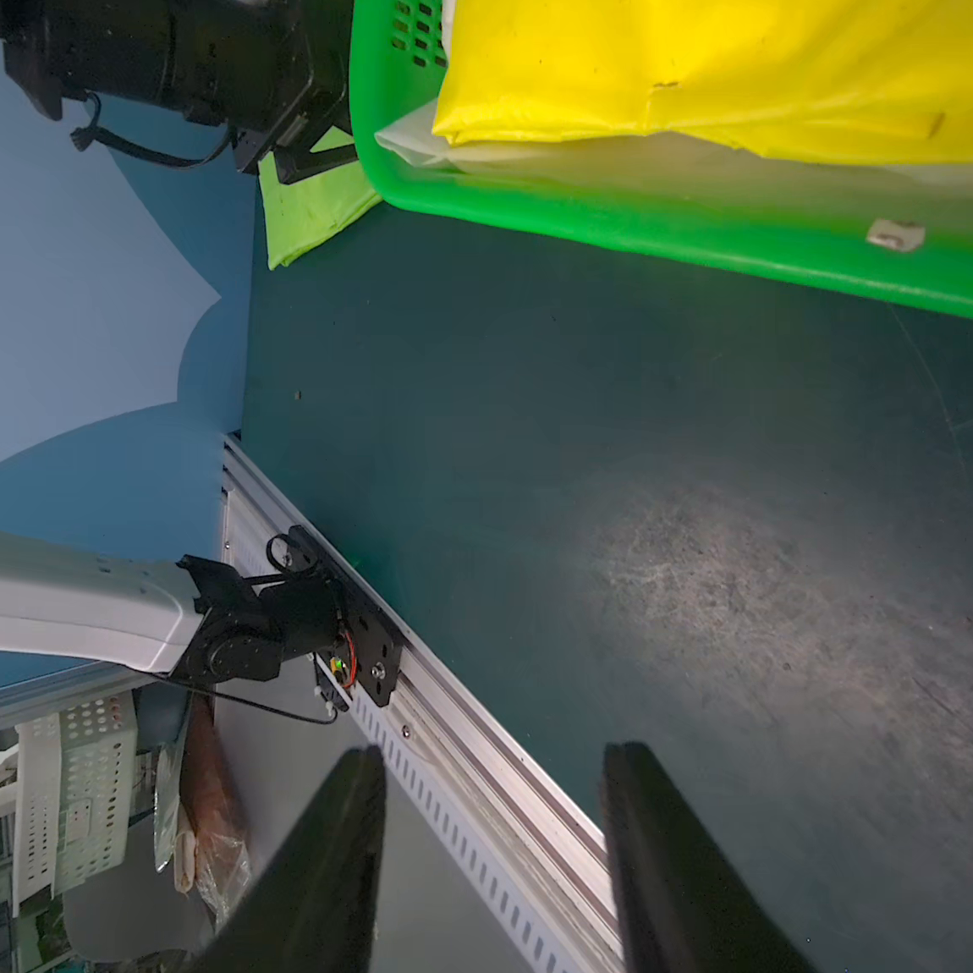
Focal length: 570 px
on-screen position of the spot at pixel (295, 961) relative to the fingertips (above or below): Below
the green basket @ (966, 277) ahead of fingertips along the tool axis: 66 millimetres
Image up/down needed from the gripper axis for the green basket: Up
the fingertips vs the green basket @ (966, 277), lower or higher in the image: Lower
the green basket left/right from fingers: Right 105 millimetres
